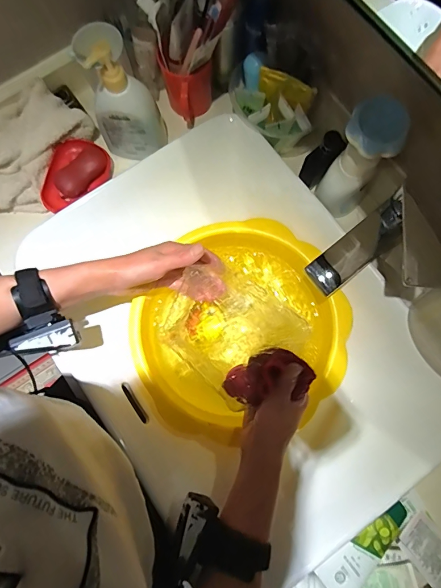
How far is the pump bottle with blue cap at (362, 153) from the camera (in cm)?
50.1
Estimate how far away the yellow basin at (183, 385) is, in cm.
53.5
